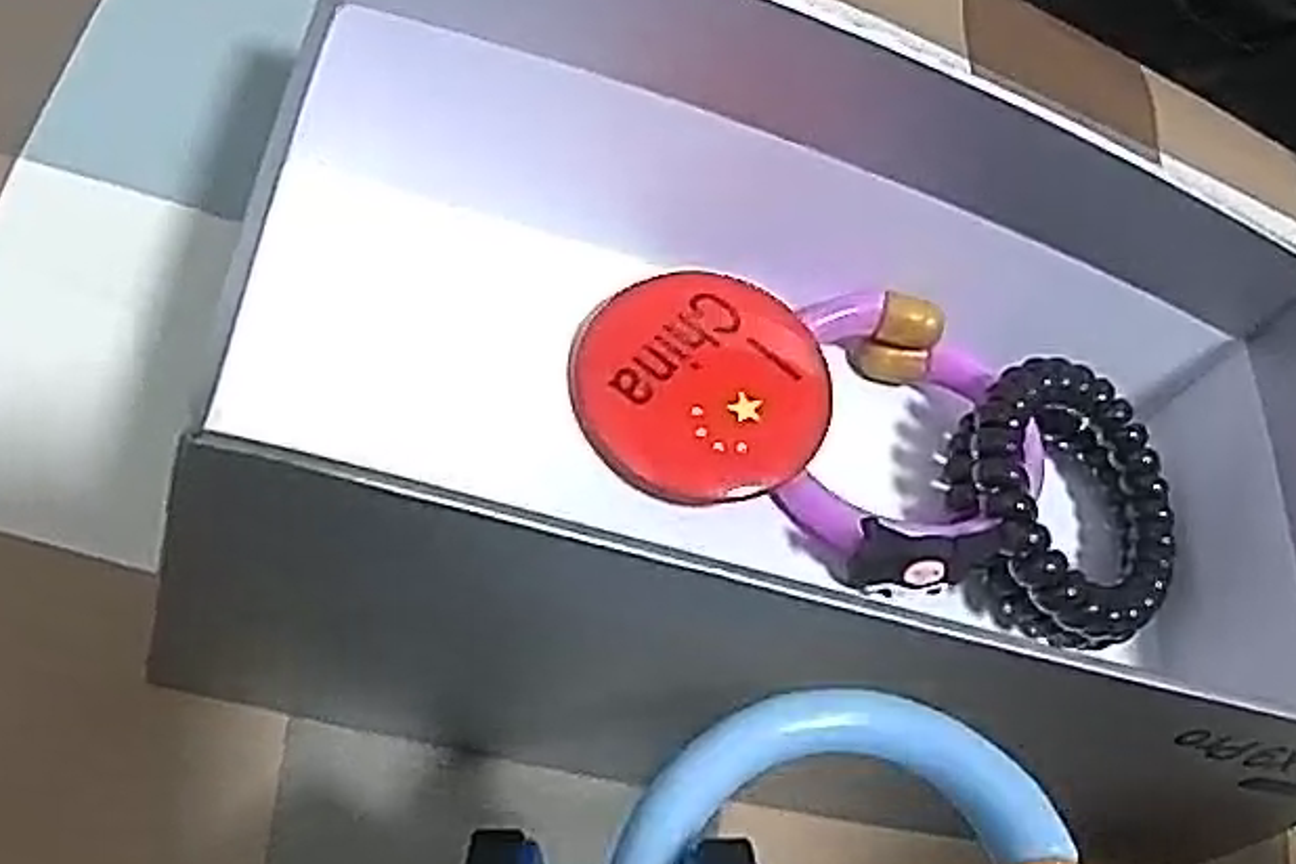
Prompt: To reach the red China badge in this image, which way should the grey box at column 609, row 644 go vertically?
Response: Up

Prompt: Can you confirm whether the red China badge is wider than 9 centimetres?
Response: No

